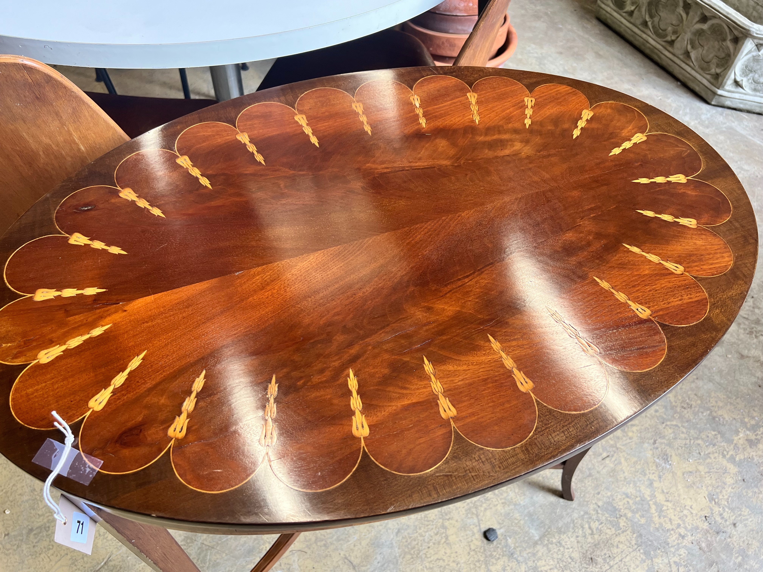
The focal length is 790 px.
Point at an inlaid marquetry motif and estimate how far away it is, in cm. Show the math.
Position in the image: (69, 345)
Edge pixels: (37, 359), (110, 324)
Size in the image = √((110 - 37)² + (359 - 324)²) = 81 px
True size ≈ 7.4 cm
Distance = focal length × true size / size in the image = 790 × 7.4 / 81 = 72.2 cm
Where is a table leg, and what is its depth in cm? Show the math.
Position in the image: (569, 473)
Edge pixels: (562, 497), (584, 449)
Size in the image = √((584 - 562)² + (497 - 449)²) = 53 px
True size ≈ 7.2 cm
Distance = focal length × true size / size in the image = 790 × 7.2 / 53 = 107.3 cm
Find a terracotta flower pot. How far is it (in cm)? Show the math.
Position in the image: (450, 39)
Edge pixels: (403, 30), (505, 39)
Size in the image = √((505 - 403)² + (39 - 30)²) = 102 px
True size ≈ 20.8 cm
Distance = focal length × true size / size in the image = 790 × 20.8 / 102 = 161.1 cm
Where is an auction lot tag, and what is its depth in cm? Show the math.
Position in the image: (75, 528)
Edge pixels: (61, 495), (87, 554)
Size in the image = √((87 - 61)² + (554 - 495)²) = 64 px
True size ≈ 5.8 cm
Distance = focal length × true size / size in the image = 790 × 5.8 / 64 = 71.6 cm
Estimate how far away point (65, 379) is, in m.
0.71
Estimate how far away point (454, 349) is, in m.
0.74
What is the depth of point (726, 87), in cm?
182.6
